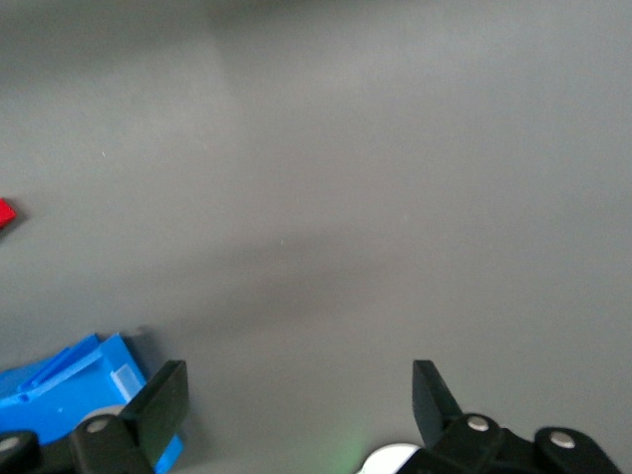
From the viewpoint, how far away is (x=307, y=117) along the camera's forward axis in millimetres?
538

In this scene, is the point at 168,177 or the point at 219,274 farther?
the point at 219,274

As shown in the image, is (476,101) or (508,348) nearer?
(476,101)

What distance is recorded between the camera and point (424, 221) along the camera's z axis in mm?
576

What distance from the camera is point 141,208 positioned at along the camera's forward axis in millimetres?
589

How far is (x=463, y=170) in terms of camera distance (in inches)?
21.70

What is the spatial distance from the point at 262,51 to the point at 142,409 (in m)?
0.501

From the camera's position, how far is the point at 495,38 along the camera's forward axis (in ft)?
1.635

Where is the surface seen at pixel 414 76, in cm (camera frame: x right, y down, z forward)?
(13.2, -21.7, 51.6)

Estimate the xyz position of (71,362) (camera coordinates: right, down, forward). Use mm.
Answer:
(-386, 199, 603)

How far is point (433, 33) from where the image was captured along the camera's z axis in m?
0.500

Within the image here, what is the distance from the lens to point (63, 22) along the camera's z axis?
0.515 m

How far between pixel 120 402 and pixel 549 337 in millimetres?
745

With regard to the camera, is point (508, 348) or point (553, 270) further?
point (508, 348)

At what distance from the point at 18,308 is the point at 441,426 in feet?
2.518

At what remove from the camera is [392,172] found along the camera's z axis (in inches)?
21.91

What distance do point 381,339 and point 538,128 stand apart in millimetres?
393

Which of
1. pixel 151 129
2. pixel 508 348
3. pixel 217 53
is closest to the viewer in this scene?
pixel 217 53

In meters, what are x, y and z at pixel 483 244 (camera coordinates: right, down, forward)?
(0.255, 0.011, 0.583)

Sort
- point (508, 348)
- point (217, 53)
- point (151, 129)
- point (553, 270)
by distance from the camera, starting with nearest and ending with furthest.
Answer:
point (217, 53)
point (151, 129)
point (553, 270)
point (508, 348)

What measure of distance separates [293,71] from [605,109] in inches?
16.79

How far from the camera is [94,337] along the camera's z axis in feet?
2.155

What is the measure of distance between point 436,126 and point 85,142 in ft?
1.660
